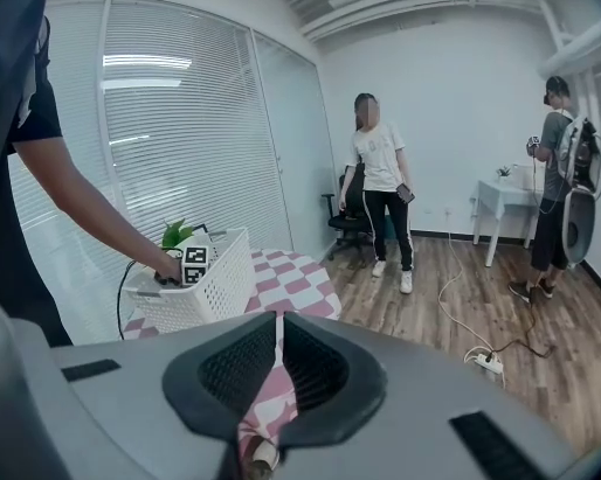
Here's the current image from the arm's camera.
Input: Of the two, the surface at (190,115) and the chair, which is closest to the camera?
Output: The surface at (190,115)
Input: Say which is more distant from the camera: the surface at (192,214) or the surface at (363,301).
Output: The surface at (363,301)
